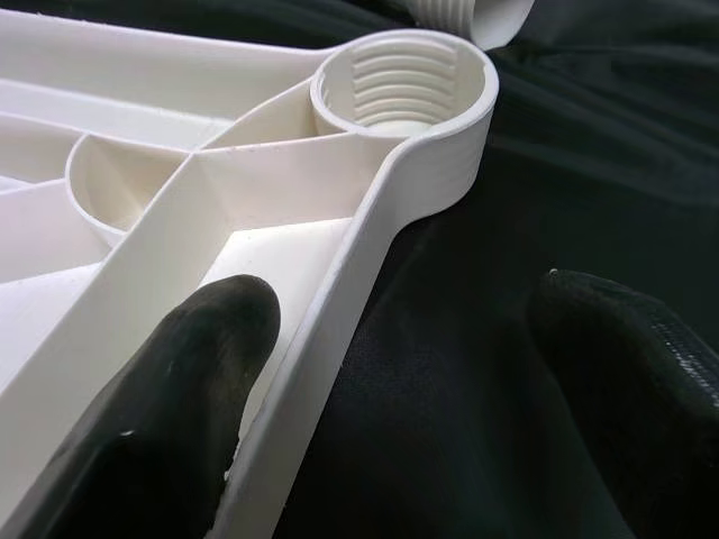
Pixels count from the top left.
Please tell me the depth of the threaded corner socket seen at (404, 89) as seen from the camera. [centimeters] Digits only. 15.6
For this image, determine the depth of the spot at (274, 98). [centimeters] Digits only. 14.5
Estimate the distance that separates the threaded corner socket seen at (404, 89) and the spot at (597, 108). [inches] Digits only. 3.1
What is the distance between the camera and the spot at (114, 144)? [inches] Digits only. 5.5
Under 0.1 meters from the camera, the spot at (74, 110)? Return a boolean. false
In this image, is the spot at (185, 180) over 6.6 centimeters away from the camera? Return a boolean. true
